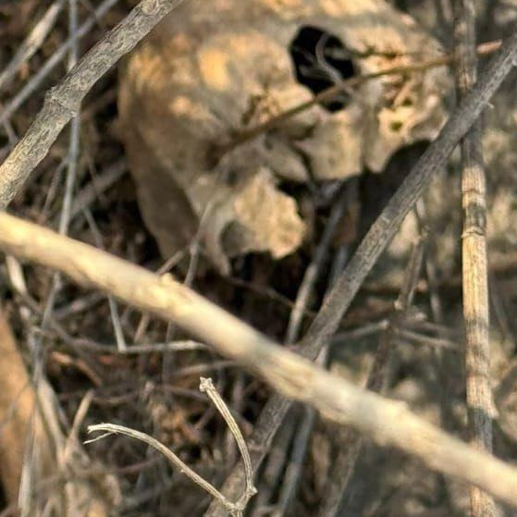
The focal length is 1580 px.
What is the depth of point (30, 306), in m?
0.648
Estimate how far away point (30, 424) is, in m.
0.634
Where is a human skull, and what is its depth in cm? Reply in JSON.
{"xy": [266, 102], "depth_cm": 61.3}
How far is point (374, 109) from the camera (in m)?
0.620
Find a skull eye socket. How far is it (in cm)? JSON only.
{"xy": [322, 65], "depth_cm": 61.9}
